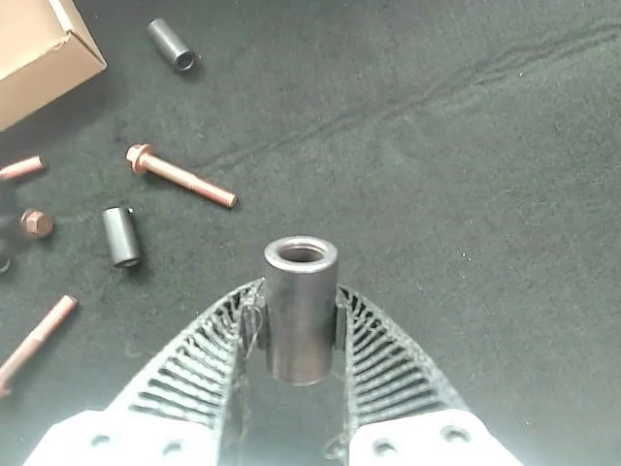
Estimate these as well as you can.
The distance from the camera to the sleeve seen at (300, 311) is 116 millimeters.
The object referred to as the sleeve seen at (300, 311) is roughly 42 millimeters long.
A gripper closing on the sleeve seen at (300, 311) needs an opening of about 19 millimeters.
